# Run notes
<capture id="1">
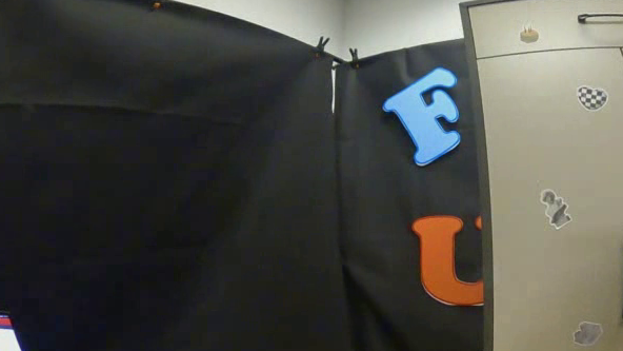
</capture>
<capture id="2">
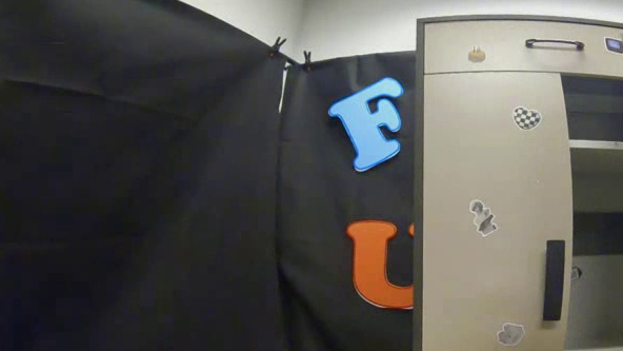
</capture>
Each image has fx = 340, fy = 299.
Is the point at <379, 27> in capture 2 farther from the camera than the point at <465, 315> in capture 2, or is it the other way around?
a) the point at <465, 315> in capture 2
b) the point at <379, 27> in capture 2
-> b) the point at <379, 27> in capture 2
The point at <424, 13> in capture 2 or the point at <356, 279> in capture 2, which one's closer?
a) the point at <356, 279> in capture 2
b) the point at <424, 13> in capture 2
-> a) the point at <356, 279> in capture 2
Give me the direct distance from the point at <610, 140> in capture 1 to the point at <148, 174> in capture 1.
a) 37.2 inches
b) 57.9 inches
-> a) 37.2 inches
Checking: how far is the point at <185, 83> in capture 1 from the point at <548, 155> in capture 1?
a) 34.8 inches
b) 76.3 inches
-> a) 34.8 inches
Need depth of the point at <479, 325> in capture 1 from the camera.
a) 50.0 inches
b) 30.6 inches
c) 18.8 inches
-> b) 30.6 inches
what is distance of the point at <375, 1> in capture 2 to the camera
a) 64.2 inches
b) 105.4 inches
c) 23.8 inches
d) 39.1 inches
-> a) 64.2 inches
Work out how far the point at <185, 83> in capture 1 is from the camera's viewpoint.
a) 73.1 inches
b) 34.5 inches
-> b) 34.5 inches
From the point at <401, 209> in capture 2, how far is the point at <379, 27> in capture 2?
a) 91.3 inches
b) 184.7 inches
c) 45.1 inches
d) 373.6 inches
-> c) 45.1 inches
